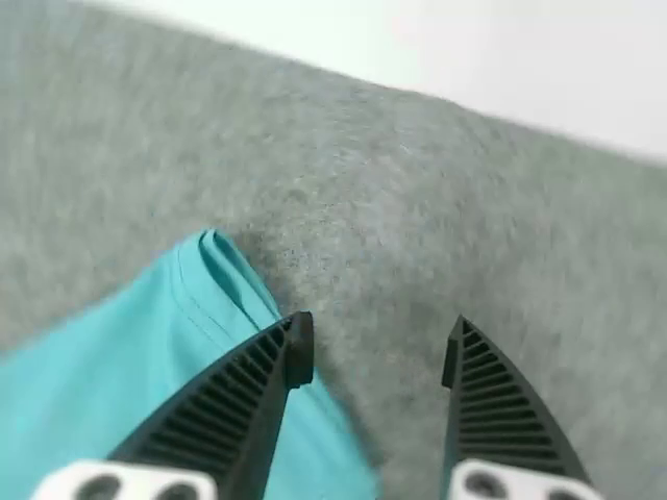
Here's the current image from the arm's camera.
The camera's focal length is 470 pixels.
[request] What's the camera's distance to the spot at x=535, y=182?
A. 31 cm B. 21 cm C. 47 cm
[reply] A. 31 cm
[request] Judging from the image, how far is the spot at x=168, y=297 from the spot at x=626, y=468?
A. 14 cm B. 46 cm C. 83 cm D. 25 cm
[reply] D. 25 cm
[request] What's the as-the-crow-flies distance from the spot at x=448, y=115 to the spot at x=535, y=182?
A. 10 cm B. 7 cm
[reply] B. 7 cm
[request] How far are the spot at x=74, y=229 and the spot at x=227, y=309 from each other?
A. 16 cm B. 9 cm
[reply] B. 9 cm
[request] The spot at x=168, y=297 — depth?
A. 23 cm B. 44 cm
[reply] A. 23 cm
